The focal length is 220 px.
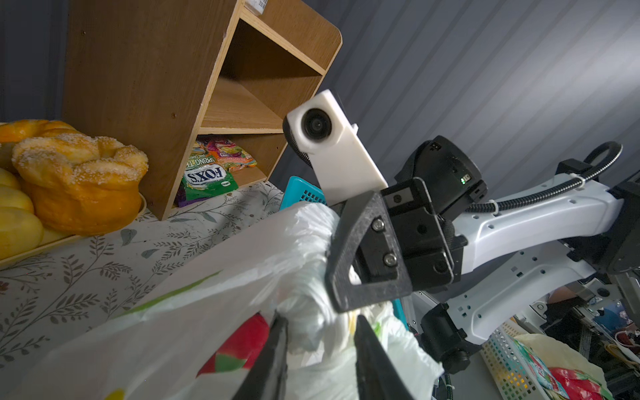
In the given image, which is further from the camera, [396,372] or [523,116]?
[523,116]

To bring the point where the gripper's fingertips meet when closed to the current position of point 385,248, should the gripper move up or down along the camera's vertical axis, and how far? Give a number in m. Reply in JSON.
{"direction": "up", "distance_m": 0.022}

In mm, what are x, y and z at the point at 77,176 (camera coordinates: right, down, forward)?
(-278, -26, 257)

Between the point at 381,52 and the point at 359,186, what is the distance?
544mm

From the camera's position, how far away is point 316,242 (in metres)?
0.10

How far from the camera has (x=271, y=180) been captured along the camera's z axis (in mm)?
748

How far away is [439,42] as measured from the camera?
0.53 meters

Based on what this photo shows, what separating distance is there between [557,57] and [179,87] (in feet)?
2.48

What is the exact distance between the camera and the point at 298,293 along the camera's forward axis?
9.0 cm

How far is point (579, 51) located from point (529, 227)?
51.1 centimetres

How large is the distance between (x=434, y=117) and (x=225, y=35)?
0.52 meters

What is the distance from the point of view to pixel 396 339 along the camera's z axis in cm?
12.8

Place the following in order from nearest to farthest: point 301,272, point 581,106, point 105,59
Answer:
point 301,272 → point 105,59 → point 581,106

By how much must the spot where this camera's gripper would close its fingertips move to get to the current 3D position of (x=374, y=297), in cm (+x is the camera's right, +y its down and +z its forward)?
(2.8, -0.5, 2.0)

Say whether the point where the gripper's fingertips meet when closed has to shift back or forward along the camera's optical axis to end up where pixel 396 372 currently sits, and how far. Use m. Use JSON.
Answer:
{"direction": "back", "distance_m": 0.028}

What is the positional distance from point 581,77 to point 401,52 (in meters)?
0.39

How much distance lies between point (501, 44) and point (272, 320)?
2.325 ft

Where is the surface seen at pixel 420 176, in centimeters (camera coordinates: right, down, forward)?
(9.5, -2.1, 21.4)

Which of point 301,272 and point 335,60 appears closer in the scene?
point 301,272

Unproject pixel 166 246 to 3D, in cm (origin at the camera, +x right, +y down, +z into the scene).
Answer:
(-24.1, 6.8, 35.2)

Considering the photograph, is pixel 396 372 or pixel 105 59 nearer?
pixel 396 372

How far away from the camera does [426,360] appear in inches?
5.01

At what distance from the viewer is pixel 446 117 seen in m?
0.58

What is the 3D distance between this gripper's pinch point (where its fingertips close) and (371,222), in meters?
0.07

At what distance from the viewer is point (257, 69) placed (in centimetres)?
57.5

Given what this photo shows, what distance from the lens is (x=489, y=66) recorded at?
0.53 metres

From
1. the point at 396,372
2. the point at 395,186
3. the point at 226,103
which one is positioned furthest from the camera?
the point at 226,103
